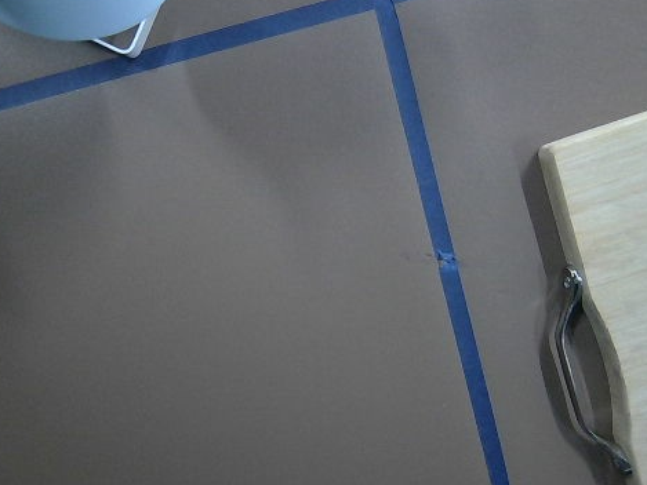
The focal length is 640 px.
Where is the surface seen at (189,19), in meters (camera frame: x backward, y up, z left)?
(-0.301, 0.105, 0.063)

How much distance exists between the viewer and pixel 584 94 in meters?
0.316

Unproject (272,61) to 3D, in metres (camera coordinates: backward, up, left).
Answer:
(-0.305, 0.086, 0.024)

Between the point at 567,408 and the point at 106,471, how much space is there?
0.235m

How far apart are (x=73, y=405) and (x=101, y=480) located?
0.040 meters

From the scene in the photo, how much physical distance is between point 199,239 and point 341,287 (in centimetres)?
7.3

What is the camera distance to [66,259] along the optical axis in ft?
1.005

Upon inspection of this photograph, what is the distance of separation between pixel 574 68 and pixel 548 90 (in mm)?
16

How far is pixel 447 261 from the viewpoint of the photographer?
320 millimetres

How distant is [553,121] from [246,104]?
150 millimetres

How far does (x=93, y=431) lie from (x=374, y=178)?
187 millimetres

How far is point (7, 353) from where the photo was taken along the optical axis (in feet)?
1.011

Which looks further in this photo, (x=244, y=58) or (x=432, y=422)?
(x=432, y=422)

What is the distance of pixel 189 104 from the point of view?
30.4 cm

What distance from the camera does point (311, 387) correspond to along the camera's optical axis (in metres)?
0.321

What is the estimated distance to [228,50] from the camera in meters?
0.303

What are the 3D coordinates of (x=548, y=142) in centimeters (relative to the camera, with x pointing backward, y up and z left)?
(-31.7, 4.9, -11.0)

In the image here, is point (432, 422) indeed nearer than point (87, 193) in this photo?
No

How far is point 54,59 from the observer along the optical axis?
0.298 meters

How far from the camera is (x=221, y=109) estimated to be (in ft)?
1.002
